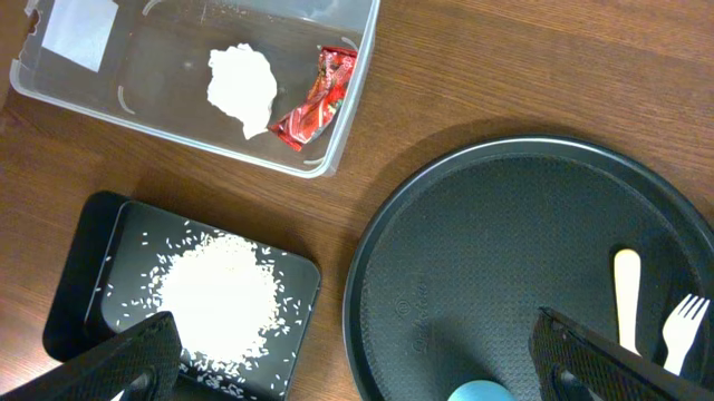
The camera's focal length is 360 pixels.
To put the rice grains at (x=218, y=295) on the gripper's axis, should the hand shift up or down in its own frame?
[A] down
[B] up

[A] down

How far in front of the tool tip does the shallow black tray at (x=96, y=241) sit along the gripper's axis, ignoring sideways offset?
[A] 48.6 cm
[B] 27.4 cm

[B] 27.4 cm

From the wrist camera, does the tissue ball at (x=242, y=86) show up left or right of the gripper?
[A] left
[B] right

[A] left

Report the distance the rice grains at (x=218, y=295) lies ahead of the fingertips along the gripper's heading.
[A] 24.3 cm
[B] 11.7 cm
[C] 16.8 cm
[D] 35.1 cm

[A] 24.3 cm

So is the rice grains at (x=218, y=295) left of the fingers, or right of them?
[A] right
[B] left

[B] left

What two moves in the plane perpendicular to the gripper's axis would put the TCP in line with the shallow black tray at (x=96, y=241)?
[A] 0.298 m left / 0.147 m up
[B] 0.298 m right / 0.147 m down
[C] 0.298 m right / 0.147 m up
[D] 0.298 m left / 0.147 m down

[D] 0.298 m left / 0.147 m down

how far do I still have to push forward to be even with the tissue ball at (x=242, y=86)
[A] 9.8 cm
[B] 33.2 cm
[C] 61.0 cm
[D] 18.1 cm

[B] 33.2 cm

